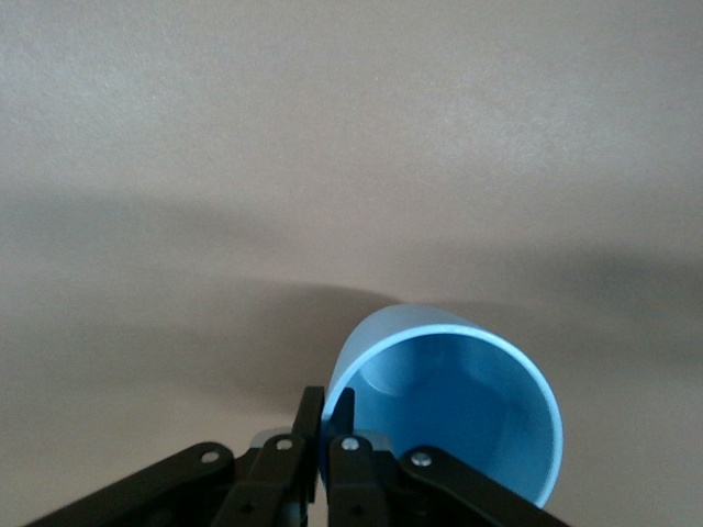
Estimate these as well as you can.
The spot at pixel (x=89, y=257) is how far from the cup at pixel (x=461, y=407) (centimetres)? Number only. 20.6
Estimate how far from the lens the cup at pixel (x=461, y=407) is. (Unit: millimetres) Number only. 197
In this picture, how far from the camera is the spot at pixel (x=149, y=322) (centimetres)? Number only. 23.4
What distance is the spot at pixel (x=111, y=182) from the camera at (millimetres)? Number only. 217
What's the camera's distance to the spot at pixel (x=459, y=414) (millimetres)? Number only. 195
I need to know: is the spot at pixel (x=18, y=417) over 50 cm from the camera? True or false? False.
